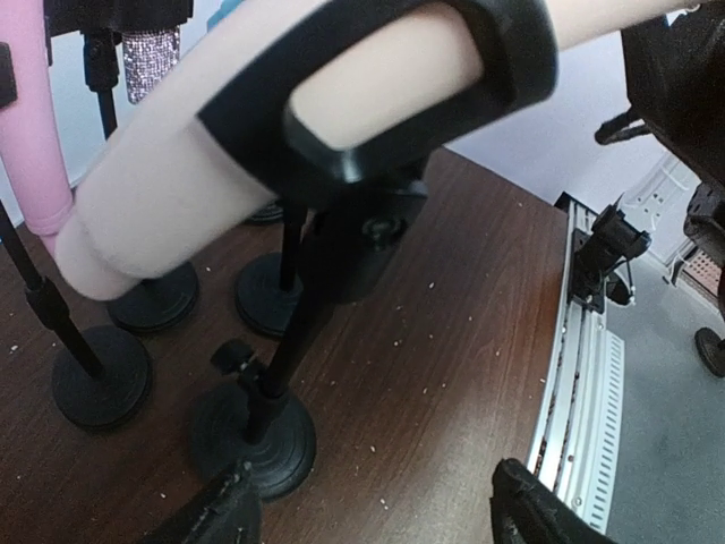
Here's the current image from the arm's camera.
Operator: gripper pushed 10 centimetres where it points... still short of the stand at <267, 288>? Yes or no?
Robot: yes
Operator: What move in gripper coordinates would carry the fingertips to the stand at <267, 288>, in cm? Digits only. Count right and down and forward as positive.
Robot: [-11.5, 8.1, 29.4]
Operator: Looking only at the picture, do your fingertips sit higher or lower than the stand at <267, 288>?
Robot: lower
